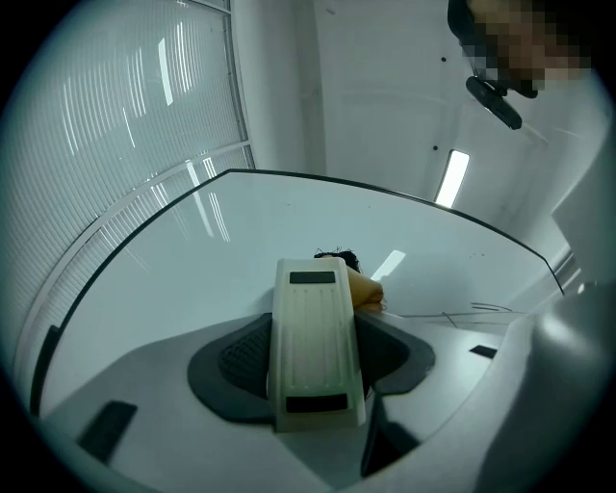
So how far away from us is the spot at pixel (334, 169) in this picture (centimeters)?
about 167.6cm
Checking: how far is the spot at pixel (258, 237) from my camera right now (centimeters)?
about 17.6cm
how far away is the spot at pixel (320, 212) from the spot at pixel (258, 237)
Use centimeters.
about 9.6cm
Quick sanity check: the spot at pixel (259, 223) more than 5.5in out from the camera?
yes
